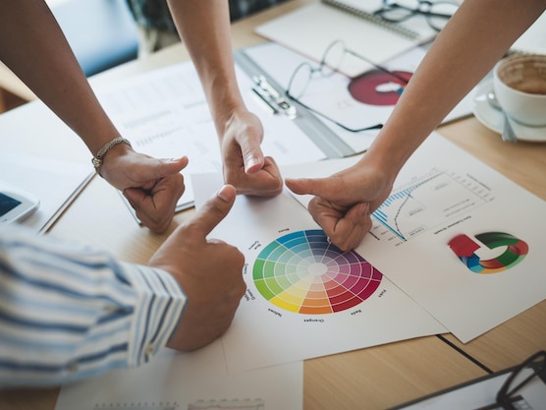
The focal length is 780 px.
Estimate the physical length of the eyeglasses @ (x=328, y=71) from the picture. [centimetres] Answer: 16.7
The length of the color wheel printout @ (x=304, y=290) is what? [centimetres] Answer: 27.8
need distance the coffee cup saucer @ (x=518, y=128) to the clipboard metal clip @ (x=273, y=97)
[centimetres] Answer: 32.2
